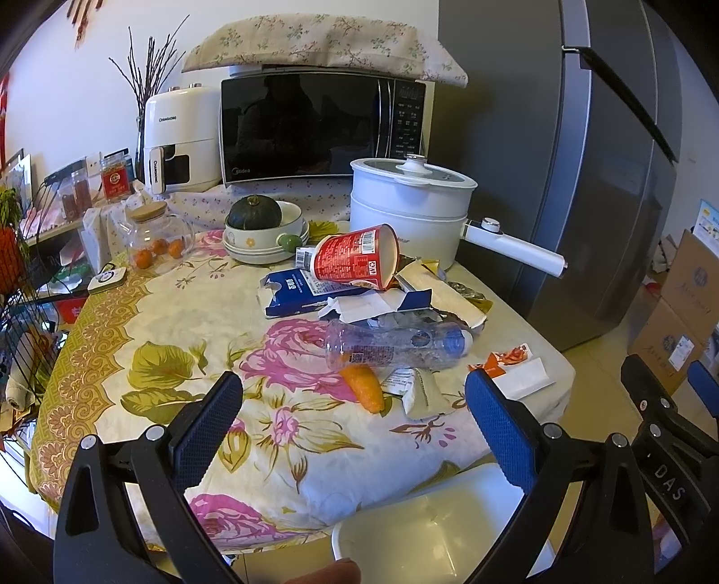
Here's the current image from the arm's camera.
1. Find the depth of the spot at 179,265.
18.8in
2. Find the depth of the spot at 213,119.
20.4in
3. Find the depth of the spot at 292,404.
10.6in
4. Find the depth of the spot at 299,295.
15.1in
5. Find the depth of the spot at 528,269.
19.9in
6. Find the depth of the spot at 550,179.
15.7in
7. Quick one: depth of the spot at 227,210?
23.4in
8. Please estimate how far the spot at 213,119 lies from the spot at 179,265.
15.0in
